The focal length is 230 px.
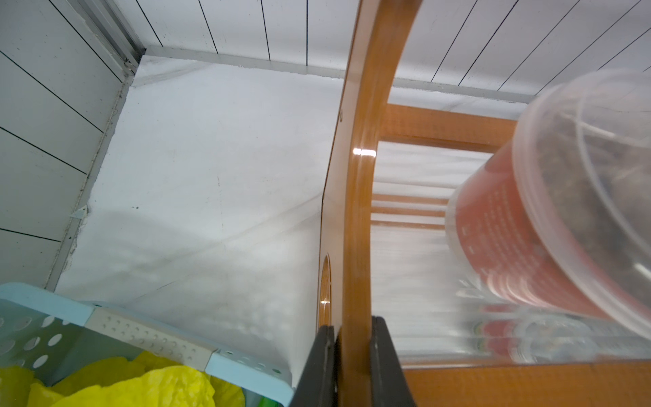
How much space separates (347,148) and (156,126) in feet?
1.00

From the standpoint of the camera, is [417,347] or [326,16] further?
[326,16]

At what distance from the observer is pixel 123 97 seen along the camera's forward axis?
0.958ft

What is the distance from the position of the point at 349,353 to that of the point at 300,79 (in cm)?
34.3

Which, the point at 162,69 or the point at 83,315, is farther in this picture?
the point at 162,69

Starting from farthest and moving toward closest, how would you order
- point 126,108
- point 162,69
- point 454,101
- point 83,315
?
point 454,101 > point 162,69 > point 126,108 > point 83,315

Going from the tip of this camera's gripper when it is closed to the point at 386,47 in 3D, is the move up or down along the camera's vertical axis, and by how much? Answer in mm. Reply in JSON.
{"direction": "up", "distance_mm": 92}

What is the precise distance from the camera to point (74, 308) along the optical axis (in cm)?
13.8

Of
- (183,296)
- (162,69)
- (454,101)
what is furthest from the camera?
(454,101)

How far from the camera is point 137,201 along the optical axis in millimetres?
247

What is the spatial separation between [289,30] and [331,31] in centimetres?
5.7

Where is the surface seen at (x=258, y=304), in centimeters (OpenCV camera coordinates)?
(-7.7, 9.5, 23.1)

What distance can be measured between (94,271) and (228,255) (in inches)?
4.83

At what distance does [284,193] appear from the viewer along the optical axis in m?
0.27

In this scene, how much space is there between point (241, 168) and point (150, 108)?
13.7 centimetres

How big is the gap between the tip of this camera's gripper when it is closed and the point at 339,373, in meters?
0.03

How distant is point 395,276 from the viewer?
26.3 centimetres

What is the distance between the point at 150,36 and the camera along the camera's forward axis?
1.033 feet

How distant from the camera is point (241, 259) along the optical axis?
0.24 metres

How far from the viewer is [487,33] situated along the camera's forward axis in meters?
0.30

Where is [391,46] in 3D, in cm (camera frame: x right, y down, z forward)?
(1.6, -4.2, 6.5)

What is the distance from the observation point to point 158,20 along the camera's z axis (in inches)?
11.77

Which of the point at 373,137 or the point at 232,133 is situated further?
the point at 232,133

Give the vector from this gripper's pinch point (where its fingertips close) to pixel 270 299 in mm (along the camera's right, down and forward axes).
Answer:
(-66, 42, 138)

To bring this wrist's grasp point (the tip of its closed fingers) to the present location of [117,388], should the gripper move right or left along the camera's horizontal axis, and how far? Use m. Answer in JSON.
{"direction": "left", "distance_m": 0.113}

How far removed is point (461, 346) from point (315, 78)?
371 mm

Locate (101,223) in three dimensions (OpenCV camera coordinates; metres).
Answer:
(-0.241, 0.018, 0.235)
